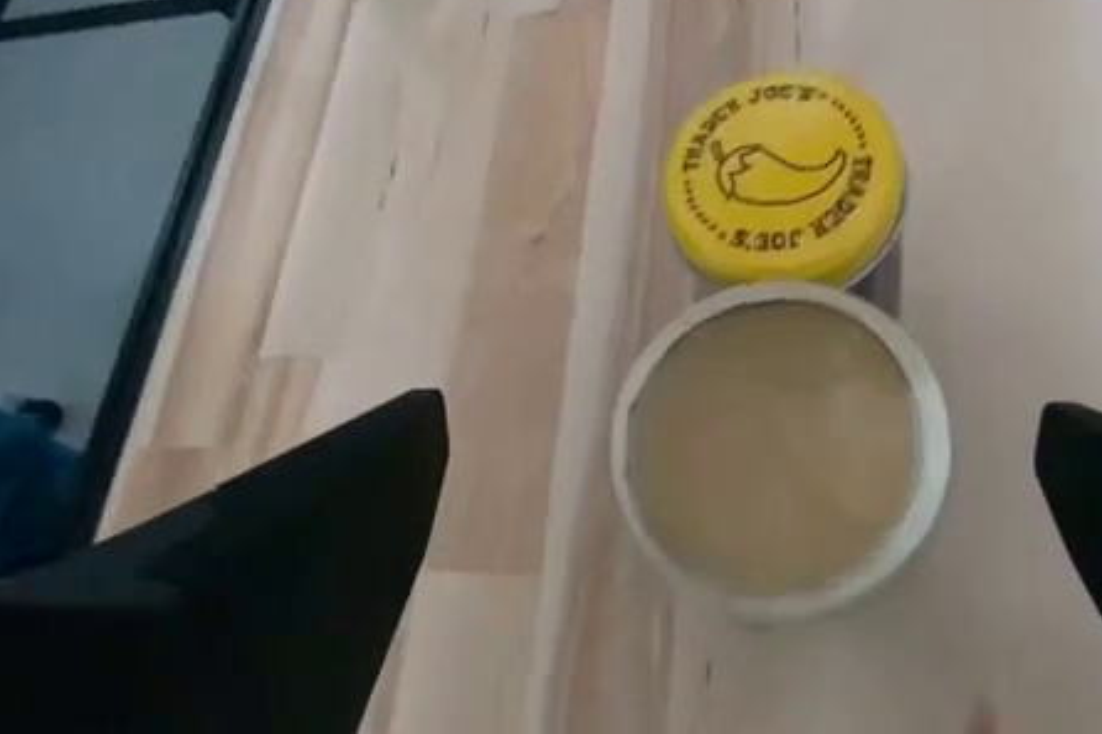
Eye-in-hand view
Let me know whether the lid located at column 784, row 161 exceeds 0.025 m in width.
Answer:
yes
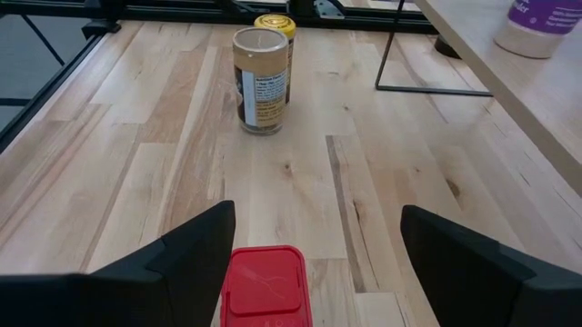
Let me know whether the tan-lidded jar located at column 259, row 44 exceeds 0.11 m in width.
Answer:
no
